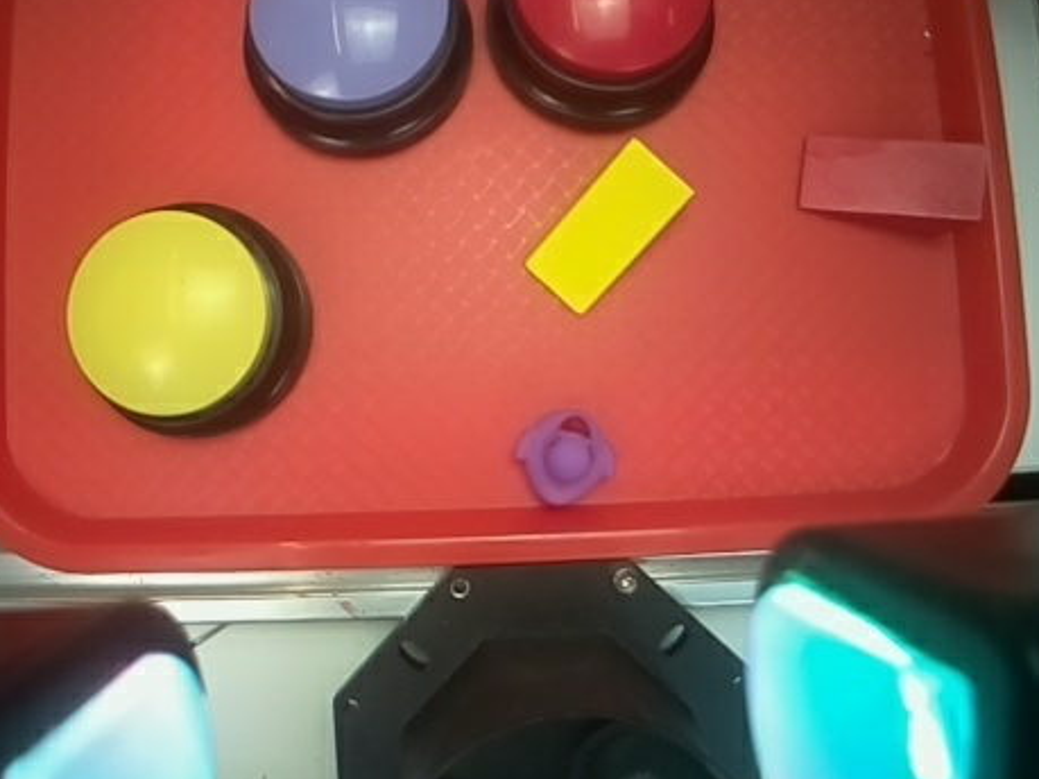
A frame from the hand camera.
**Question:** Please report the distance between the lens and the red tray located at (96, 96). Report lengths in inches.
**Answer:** 11.4 in.

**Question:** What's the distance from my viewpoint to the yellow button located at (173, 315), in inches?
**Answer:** 9.8 in.

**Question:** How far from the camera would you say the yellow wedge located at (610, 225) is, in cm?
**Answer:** 27.8 cm.

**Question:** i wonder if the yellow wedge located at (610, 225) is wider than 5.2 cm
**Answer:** No.

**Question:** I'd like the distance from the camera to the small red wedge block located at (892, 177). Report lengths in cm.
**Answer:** 28.1 cm.

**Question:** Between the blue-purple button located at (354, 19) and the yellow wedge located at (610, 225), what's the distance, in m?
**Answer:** 0.117 m.

